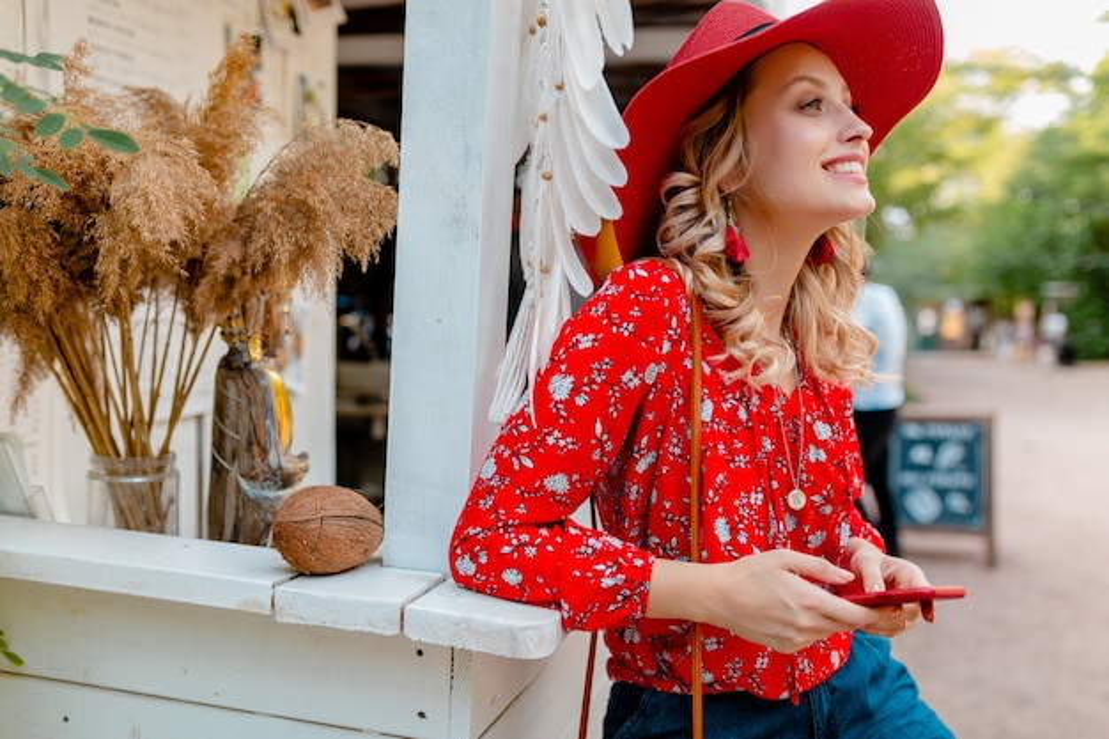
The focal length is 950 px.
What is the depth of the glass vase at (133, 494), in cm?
176.6
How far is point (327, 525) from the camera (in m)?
1.34
